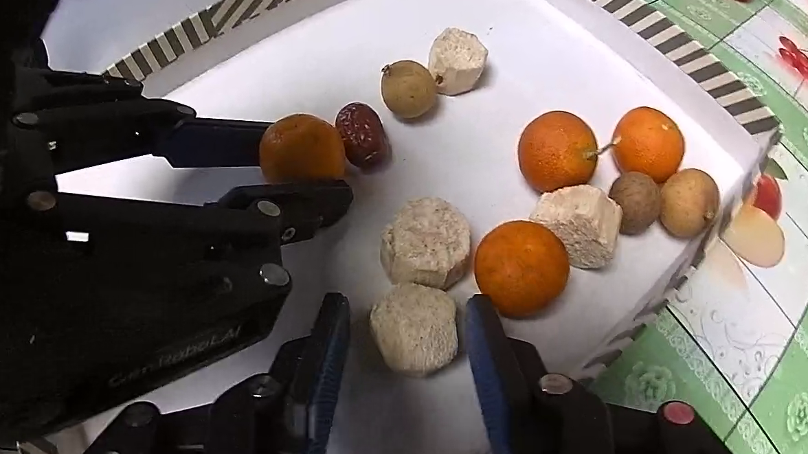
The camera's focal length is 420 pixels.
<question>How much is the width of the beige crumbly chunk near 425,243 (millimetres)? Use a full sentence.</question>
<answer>The breadth of the beige crumbly chunk near 425,243 is about 29 mm.</answer>
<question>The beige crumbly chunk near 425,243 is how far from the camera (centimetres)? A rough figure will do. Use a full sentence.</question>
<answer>The range from the camera to the beige crumbly chunk near 425,243 is 13 cm.</answer>
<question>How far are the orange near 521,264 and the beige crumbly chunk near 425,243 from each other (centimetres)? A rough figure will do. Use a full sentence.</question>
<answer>The distance separating the orange near 521,264 and the beige crumbly chunk near 425,243 is roughly 3 cm.</answer>
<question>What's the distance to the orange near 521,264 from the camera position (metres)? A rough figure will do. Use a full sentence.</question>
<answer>The orange near 521,264 has a depth from the camera of 0.12 m.</answer>
